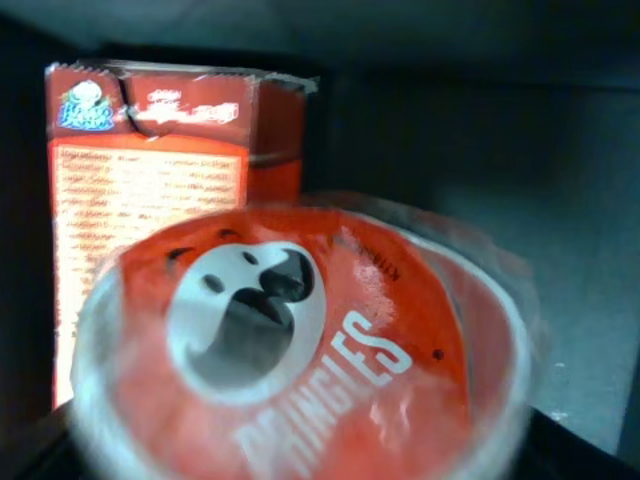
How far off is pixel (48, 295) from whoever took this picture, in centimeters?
13.0 centimeters
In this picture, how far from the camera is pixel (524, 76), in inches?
5.3 inches
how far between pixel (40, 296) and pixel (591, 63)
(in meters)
0.172 meters
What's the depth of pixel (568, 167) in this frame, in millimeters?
145 millimeters
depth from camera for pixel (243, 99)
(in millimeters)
111 millimeters
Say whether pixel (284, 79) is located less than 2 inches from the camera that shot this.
no
